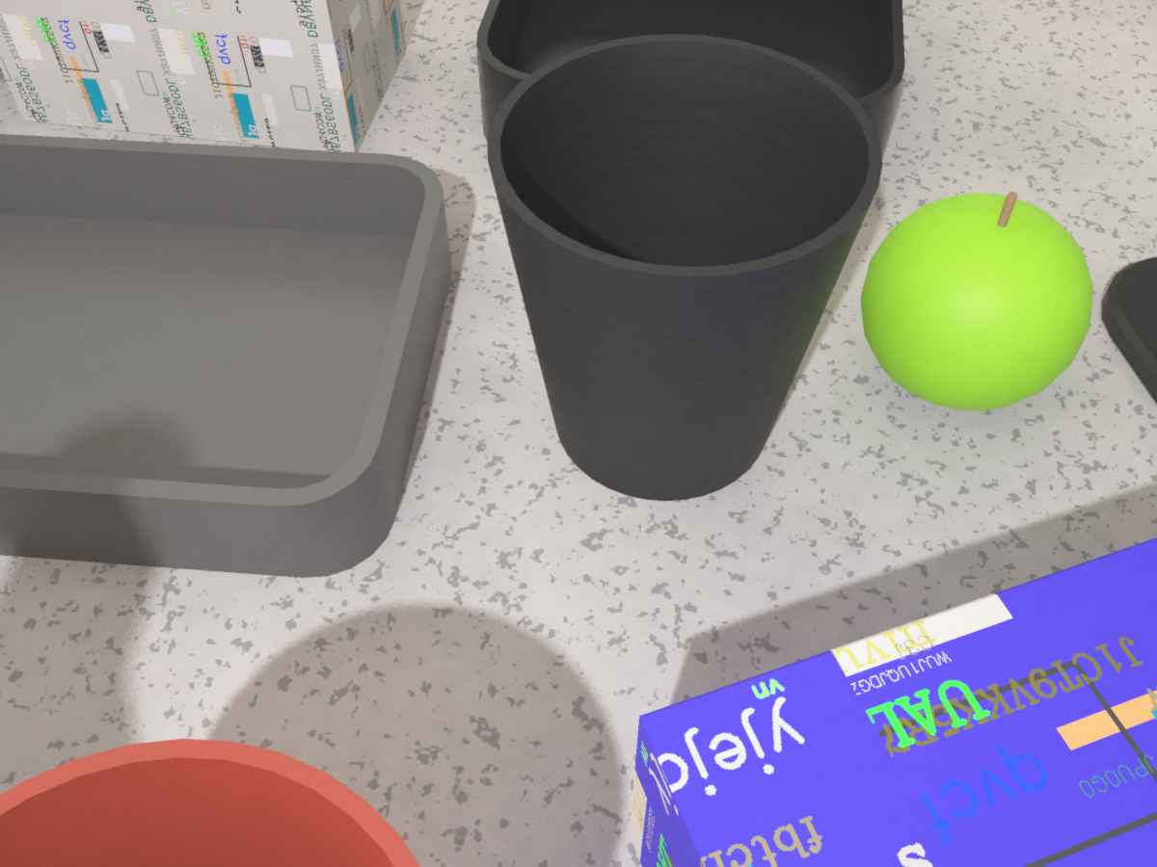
Give the depth of the point at (1012, 721) relative to the camera.
Answer:
around 21.0 cm
Compared to the point at (714, 394), how much farther from the lens is the point at (839, 78)?
Answer:
around 17.0 cm
Can you tell how far the cup at (685, 195) is from the camera?
Answer:
around 32.1 cm
What's the distance to the point at (786, 404) from the camera position?
Answer:
around 34.3 cm
which of the point at (515, 153) and the point at (263, 211) does the camera see from farther away
Answer:
the point at (263, 211)
Need depth of the point at (572, 752) from the camera.
Answer:
around 27.3 cm
